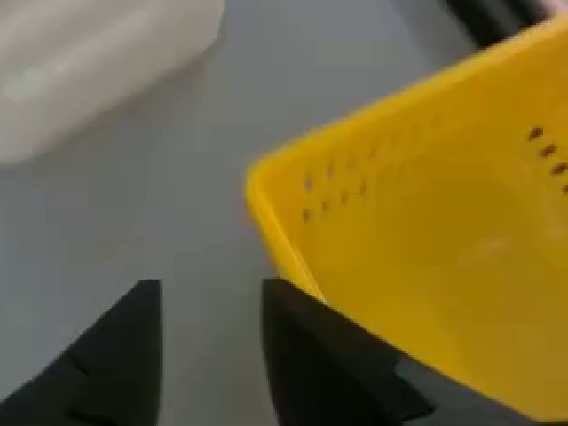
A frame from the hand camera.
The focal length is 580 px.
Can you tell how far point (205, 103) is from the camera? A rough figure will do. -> 0.24m
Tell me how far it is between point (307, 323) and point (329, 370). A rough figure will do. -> 0.01m
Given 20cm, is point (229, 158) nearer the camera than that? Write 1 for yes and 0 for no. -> 0
